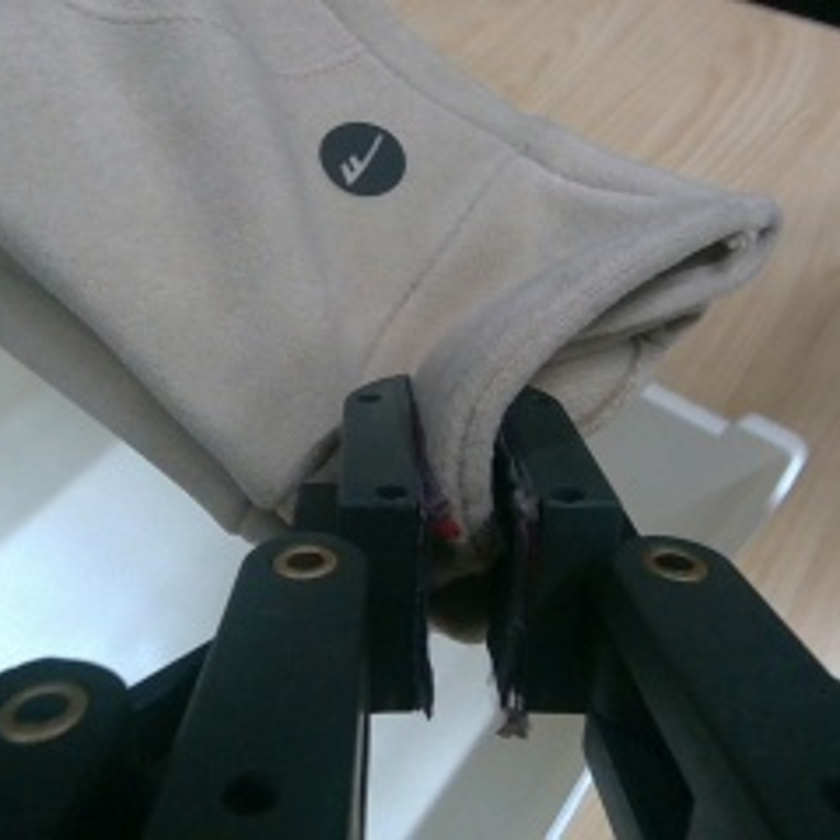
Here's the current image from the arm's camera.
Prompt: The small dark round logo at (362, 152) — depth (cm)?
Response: About 16.8cm from the camera.

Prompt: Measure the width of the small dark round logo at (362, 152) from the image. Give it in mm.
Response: 18mm or so.

